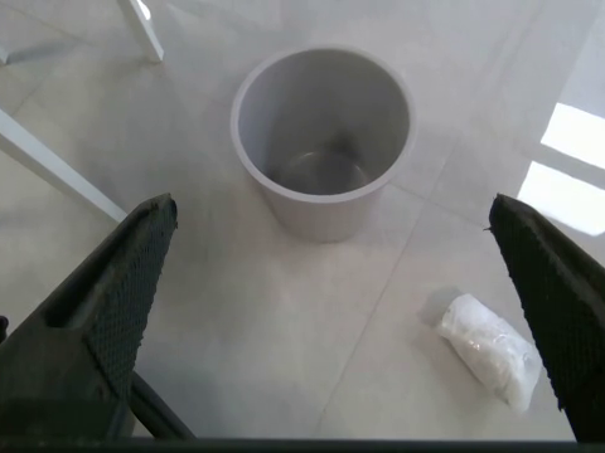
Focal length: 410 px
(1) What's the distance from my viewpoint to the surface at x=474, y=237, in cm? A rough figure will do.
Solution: Approx. 80 centimetres.
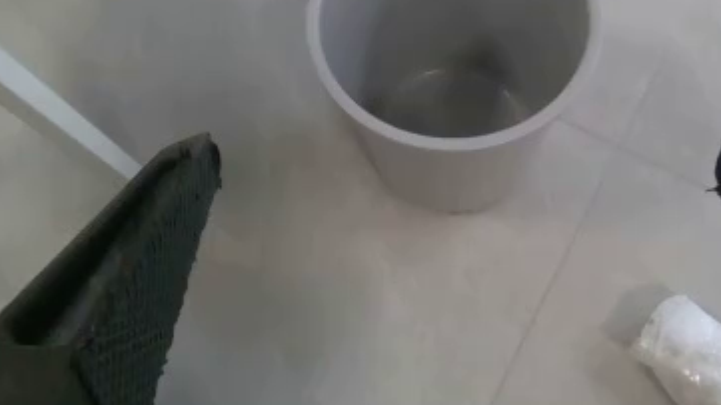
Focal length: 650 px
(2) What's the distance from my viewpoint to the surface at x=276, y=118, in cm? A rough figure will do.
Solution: Approx. 88 centimetres.
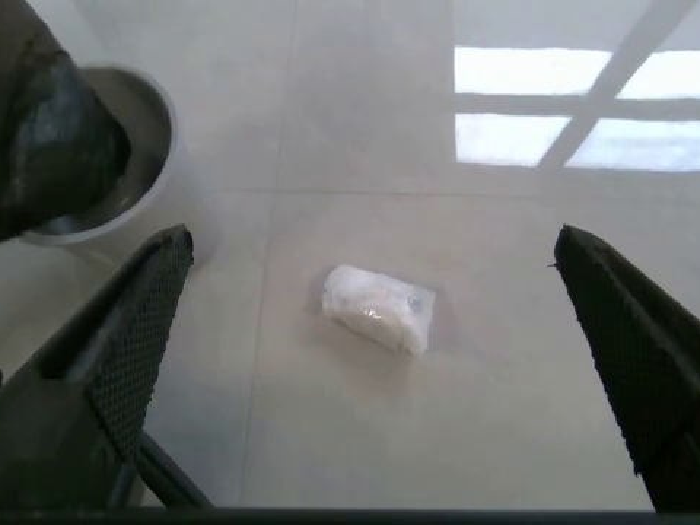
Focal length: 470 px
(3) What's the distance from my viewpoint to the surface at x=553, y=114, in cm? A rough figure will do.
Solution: Approx. 88 centimetres.
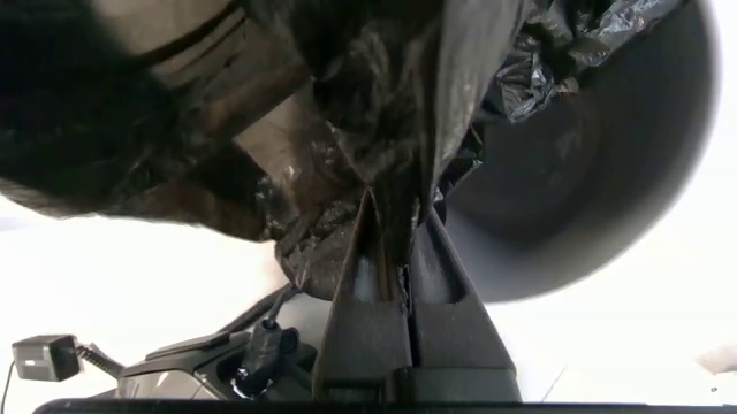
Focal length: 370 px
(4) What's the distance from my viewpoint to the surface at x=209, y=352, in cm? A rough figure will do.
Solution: Approx. 39 centimetres.
